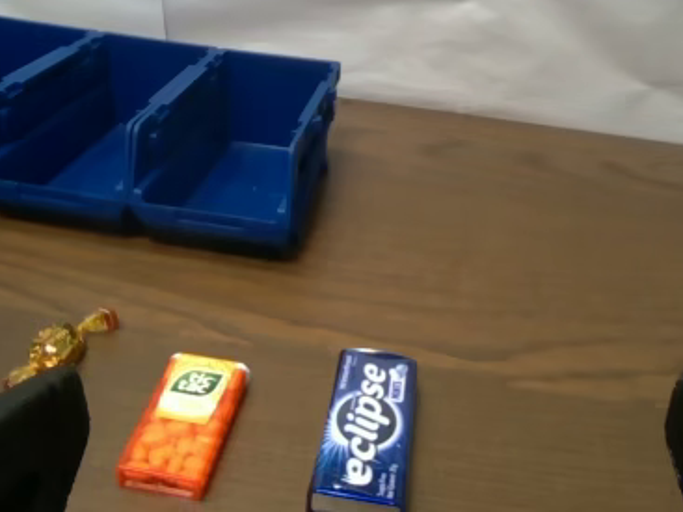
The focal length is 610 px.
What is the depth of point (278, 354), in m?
0.32
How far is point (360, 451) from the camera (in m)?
0.25
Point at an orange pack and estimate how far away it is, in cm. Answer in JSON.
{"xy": [177, 438], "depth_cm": 25.9}
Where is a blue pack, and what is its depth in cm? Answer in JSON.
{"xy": [360, 473], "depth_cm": 24.0}
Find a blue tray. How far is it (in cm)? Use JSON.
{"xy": [92, 131], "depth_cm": 47.8}
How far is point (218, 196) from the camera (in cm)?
44.2
